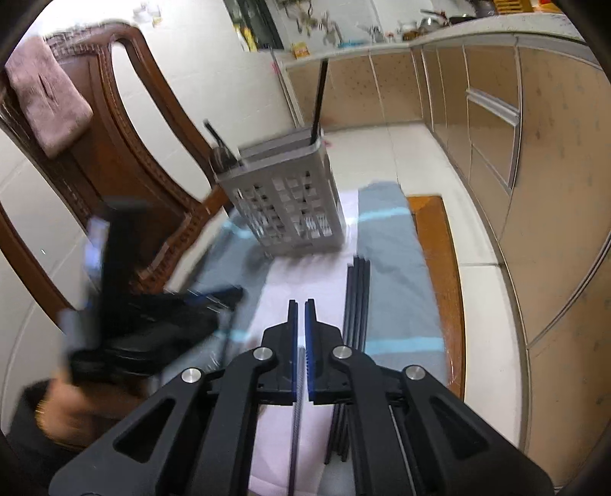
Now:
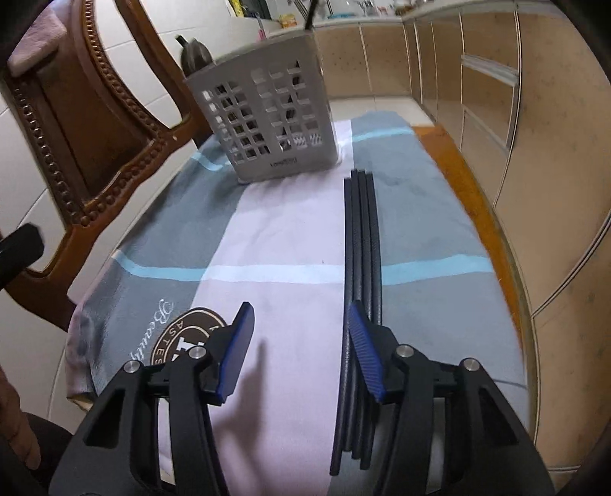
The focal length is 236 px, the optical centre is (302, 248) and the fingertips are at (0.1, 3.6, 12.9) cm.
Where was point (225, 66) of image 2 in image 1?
[251, 173]
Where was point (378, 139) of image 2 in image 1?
[379, 220]
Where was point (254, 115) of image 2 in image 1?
[277, 212]
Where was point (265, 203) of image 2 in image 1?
[288, 280]
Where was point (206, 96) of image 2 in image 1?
[237, 194]
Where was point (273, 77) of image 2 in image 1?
[290, 185]
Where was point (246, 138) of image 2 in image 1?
[272, 228]
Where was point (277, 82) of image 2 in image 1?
[294, 188]
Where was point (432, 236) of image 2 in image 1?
[404, 320]
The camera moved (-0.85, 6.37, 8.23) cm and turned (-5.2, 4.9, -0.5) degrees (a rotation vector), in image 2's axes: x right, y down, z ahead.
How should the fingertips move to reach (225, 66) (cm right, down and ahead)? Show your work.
In image 1: (251, 173)
Lens distortion: too large to triangulate
Depth ≈ 17.0 cm
Right of the camera ≈ -7.6 cm
Down from the camera ≈ -17.8 cm
Offset = (right, down, depth) - fingertips = (-7.6, -17.8, 17.0) - (0.1, 3.6, 12.9) = (-7.7, -21.4, 4.1) cm
Is that point where the fingertips would close? no
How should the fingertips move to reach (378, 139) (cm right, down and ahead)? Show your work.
In image 1: (379, 220)
Lens distortion: too large to triangulate
Depth ≈ 26.1 cm
Right of the camera ≈ 9.4 cm
Down from the camera ≈ -13.6 cm
Offset = (right, down, depth) - fingertips = (9.4, -13.6, 26.1) - (0.1, 3.6, 12.9) = (9.3, -17.2, 13.2) cm
Is that point where the fingertips would close? no
